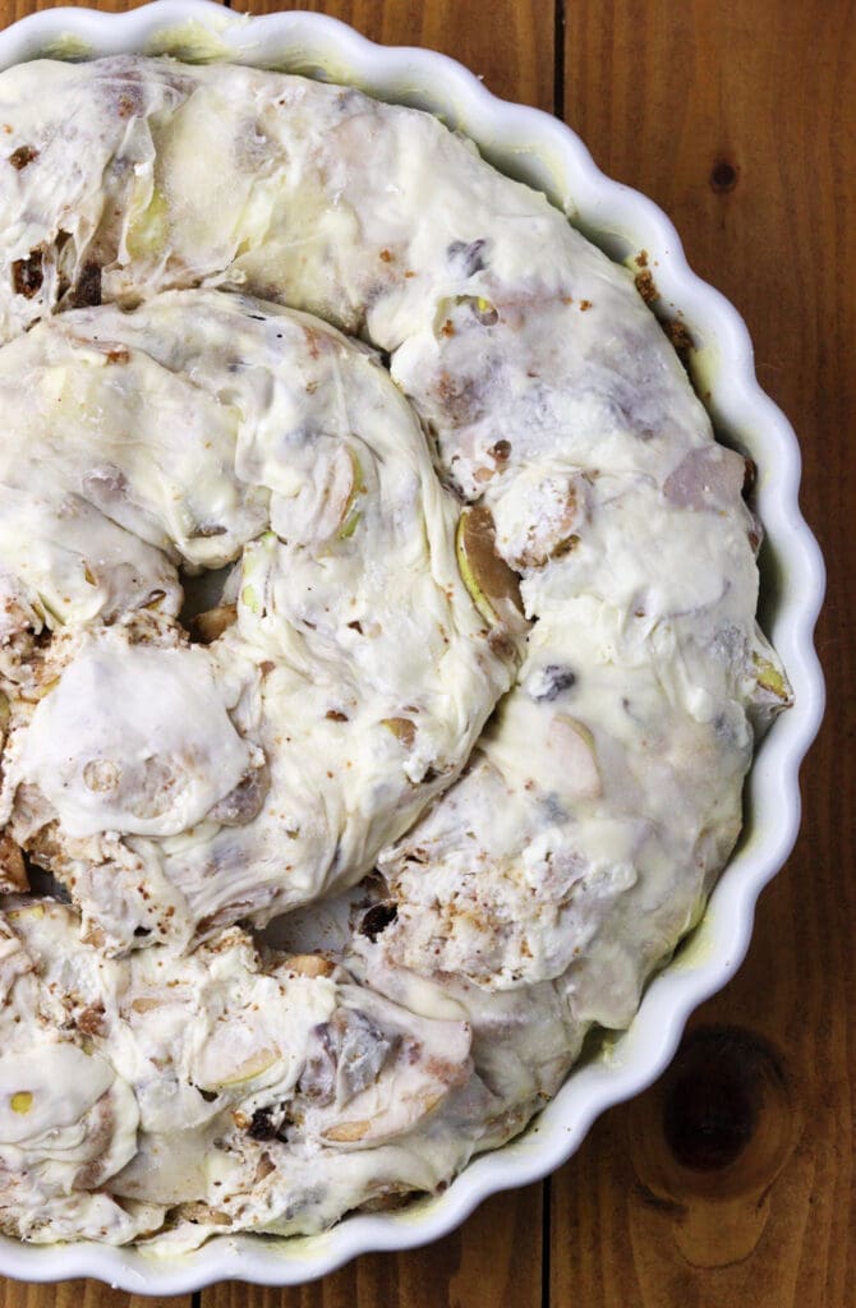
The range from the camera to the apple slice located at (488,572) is 54.2 cm.
